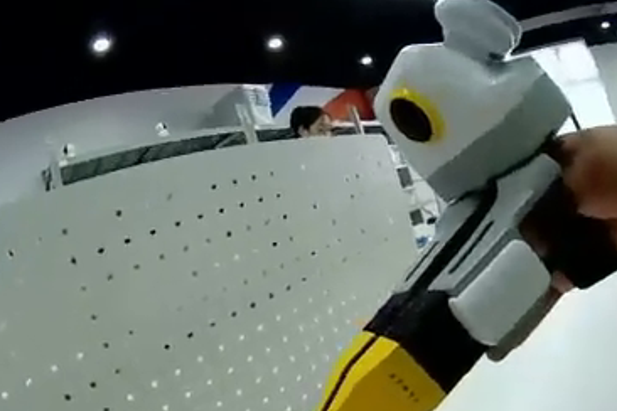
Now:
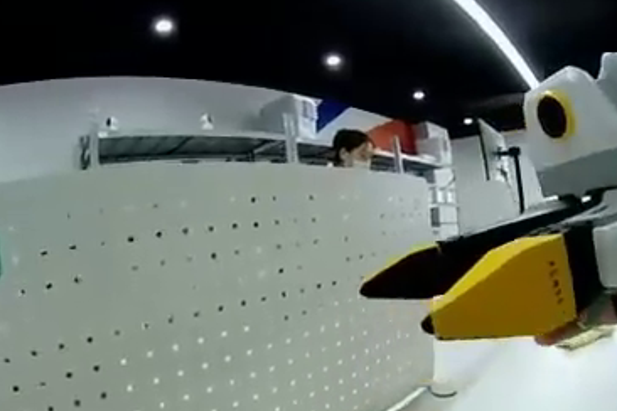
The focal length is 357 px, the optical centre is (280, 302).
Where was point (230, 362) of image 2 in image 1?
[224, 351]
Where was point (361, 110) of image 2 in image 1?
[313, 86]
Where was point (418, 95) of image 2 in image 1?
[366, 60]
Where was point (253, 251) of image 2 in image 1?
[225, 237]
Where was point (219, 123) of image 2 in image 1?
[175, 128]
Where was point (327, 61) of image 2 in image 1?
[270, 45]
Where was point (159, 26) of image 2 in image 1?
[97, 45]
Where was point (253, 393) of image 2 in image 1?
[254, 377]
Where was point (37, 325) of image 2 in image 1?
[27, 355]
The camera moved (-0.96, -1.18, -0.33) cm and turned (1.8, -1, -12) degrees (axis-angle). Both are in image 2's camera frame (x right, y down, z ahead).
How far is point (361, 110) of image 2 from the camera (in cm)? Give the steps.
Same point in image 1: (313, 86)
Lens distortion: too large to triangulate
Estimated depth ≈ 394.5 cm
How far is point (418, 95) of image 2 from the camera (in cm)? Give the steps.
Same point in image 1: (366, 60)
Lens distortion: too large to triangulate
Estimated depth ≈ 380.0 cm
